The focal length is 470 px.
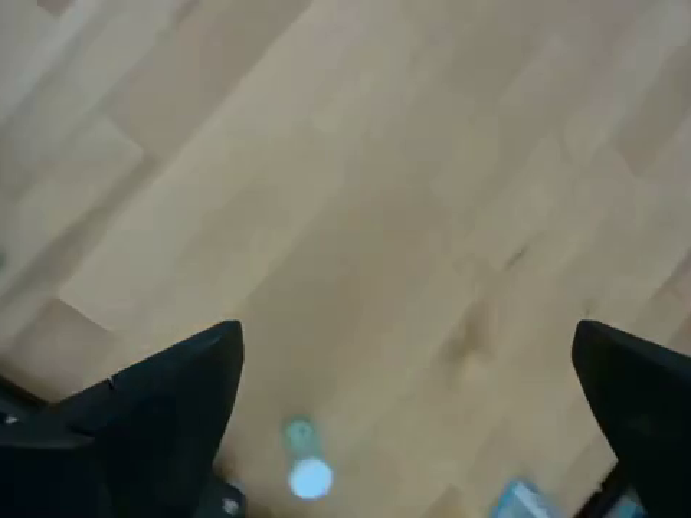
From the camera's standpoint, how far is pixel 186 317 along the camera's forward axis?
317mm

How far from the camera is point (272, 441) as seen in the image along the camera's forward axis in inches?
13.63

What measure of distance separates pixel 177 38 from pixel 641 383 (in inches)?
11.99

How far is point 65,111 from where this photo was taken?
0.281 m

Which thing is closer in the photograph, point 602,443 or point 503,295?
point 503,295

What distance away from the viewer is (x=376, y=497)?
14.77 inches

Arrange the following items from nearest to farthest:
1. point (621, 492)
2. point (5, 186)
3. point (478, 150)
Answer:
point (5, 186) → point (478, 150) → point (621, 492)

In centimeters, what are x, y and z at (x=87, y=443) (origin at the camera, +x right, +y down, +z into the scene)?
(-3.2, 2.3, 5.8)

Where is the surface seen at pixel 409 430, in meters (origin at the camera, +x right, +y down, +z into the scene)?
(0.052, 0.139, 0.373)

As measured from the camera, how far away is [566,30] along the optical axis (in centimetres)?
34.9

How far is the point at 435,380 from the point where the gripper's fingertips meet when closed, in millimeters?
280

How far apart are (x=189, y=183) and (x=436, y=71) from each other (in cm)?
18.8

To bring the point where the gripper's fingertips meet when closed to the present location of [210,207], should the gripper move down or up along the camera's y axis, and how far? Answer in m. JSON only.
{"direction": "up", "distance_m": 0.054}

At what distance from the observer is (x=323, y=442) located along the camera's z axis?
0.357 m

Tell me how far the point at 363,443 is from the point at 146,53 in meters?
0.312

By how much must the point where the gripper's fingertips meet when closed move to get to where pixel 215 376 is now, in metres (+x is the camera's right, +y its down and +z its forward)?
(-0.040, 0.002, -0.018)

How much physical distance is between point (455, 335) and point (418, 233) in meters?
0.090

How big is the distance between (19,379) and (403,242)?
0.269 metres

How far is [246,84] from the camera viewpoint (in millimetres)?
303

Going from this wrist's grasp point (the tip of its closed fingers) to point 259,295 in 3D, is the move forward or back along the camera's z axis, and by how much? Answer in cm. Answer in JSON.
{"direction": "forward", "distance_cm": 21.8}

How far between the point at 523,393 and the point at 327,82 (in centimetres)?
29.8

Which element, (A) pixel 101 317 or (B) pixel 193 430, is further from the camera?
(A) pixel 101 317

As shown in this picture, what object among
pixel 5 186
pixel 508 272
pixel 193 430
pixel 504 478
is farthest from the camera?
pixel 504 478

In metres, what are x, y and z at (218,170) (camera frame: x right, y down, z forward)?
(-0.082, -0.058, 0.307)

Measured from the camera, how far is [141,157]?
0.295 metres

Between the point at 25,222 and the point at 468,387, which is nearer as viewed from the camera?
the point at 25,222

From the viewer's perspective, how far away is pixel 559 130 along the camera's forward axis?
1.186ft
